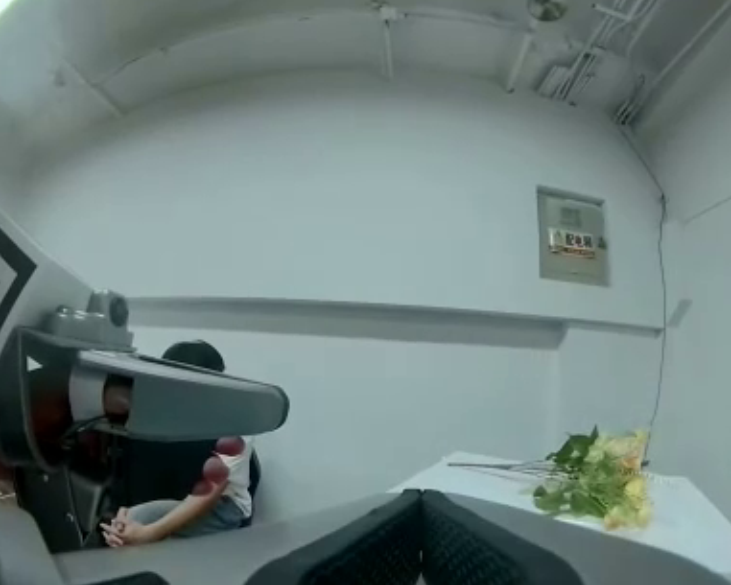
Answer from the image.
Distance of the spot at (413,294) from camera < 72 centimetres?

no

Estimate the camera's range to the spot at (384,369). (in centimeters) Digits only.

143

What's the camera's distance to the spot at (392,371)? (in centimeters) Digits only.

143

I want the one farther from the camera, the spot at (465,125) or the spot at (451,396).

spot at (465,125)

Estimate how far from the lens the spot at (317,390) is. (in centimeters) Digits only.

144

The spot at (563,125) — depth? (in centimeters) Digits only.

156

